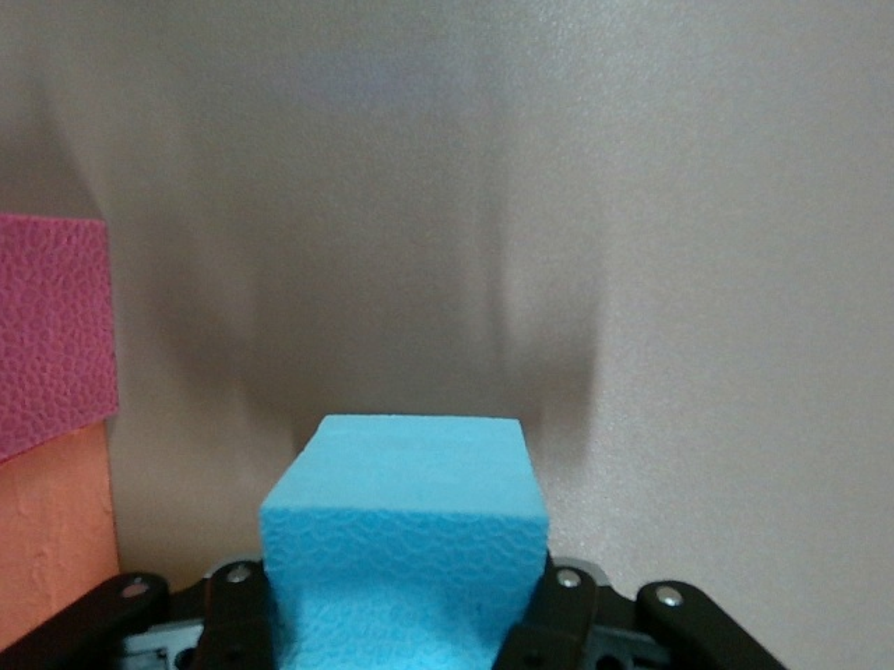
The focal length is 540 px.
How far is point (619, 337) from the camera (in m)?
0.159
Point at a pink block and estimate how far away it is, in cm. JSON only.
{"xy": [57, 345], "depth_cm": 14.5}
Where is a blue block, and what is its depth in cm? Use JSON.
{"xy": [405, 524], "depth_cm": 11.0}
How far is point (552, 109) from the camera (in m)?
0.150
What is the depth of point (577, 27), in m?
0.146
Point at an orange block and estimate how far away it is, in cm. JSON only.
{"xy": [57, 522], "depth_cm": 15.3}
